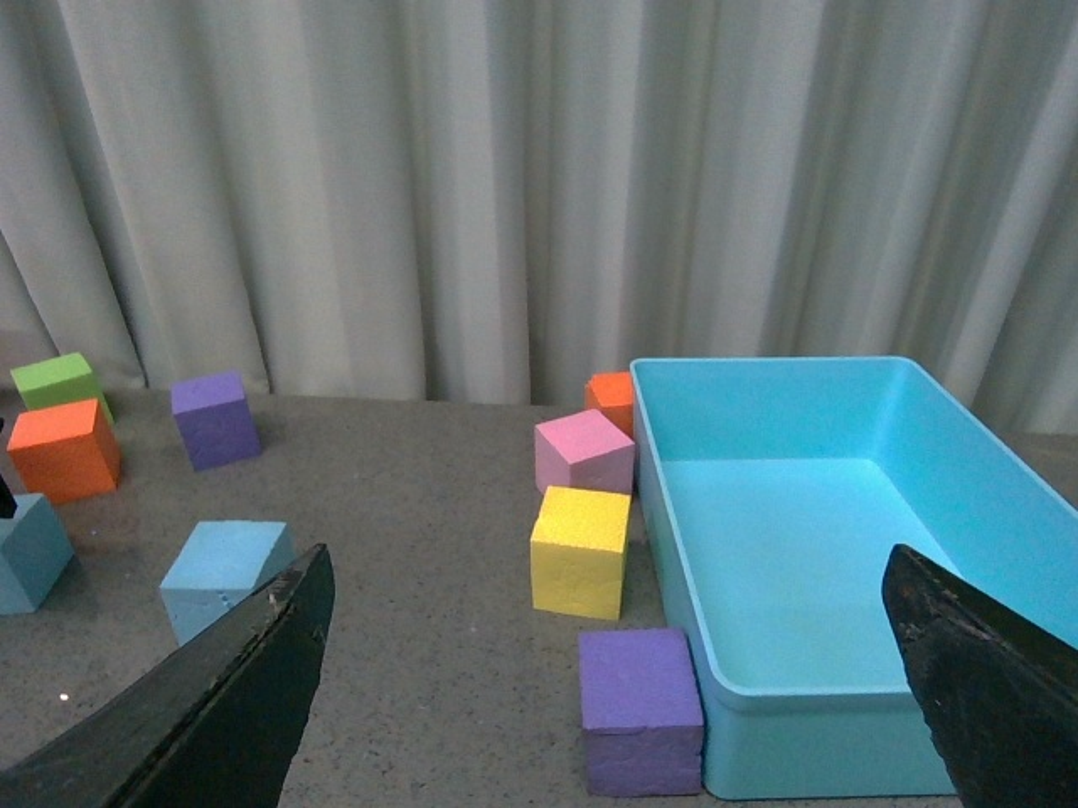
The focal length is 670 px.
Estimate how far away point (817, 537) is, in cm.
52.1
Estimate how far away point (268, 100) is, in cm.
57.4
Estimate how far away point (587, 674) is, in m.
0.346
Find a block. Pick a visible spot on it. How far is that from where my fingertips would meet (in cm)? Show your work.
Where the fingertips would meet: pixel (592, 563), depth: about 10.0 cm
Block: pixel (642, 714), depth: about 32.6 cm
Forward = object depth - fingertip depth = 32.6 - 10.0 = 22.6 cm
Right of the fingertips: about 4.2 cm
Down from the fingertips: about 12.5 cm
Total distance = sqrt(forward^2 + right^2 + down^2) = sqrt(22.6^2 + 4.2^2 + 12.5^2) = 26.2 cm
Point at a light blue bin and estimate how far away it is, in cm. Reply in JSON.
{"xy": [787, 470], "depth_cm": 60.0}
